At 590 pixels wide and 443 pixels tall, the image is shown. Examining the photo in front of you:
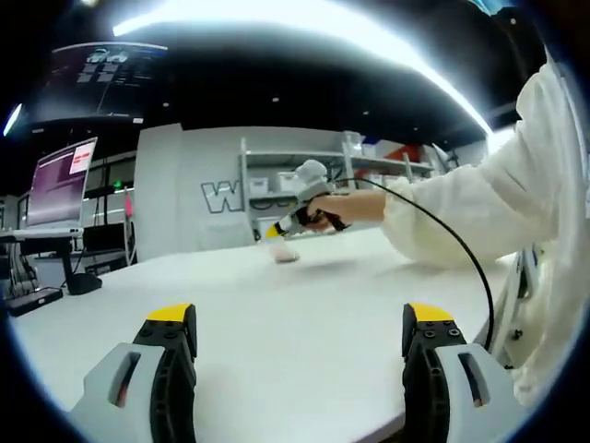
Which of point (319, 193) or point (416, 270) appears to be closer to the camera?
point (416, 270)

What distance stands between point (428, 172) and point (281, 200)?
3.662 meters

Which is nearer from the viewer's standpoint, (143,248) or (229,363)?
(229,363)

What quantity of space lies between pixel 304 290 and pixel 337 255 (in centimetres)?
27.3

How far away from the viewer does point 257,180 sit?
8.911 ft

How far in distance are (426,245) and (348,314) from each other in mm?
191

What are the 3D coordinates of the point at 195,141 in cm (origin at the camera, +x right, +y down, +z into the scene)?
(-168.9, -135.0, 278.9)

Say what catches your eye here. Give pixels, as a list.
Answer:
- bag [287,256]

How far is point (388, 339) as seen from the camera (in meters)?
0.116

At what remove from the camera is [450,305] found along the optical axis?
0.428ft

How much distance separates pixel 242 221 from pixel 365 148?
307.6 cm

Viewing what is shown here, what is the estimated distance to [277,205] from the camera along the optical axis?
10.715 feet

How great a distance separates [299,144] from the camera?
3465 mm

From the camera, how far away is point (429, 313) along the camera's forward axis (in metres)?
0.082

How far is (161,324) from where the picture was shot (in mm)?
74

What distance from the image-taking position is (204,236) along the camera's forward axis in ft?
4.458

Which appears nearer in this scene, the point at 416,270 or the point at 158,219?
the point at 416,270

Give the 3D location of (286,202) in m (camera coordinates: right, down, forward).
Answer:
(-0.178, -0.335, 3.325)
